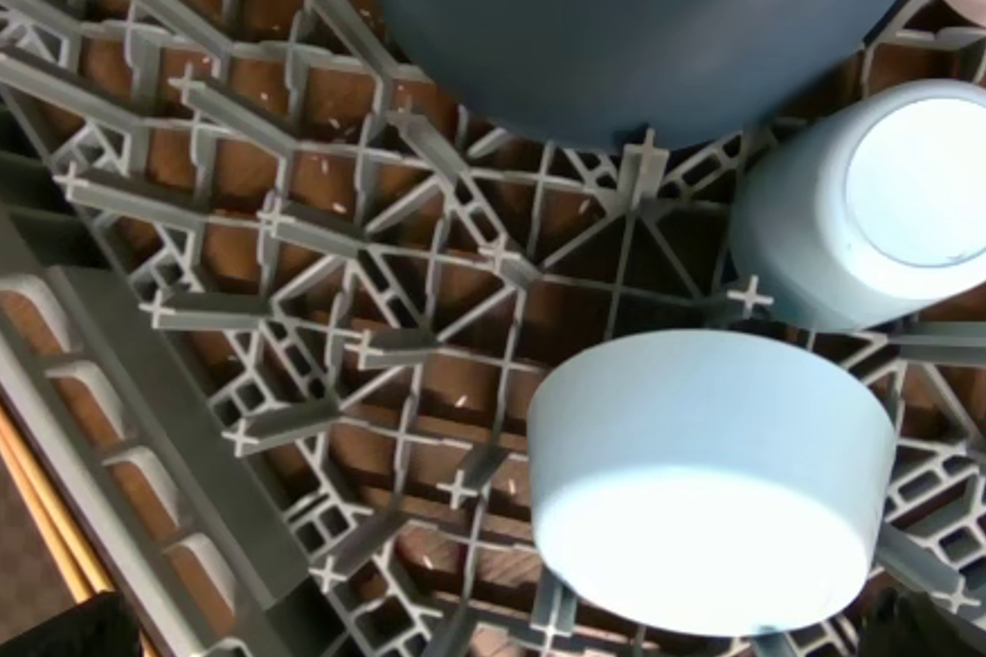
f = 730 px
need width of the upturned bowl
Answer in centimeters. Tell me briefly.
Approximately 10.2 centimeters.
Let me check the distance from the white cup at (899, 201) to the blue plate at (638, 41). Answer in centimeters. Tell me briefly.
approx 8.1 centimeters
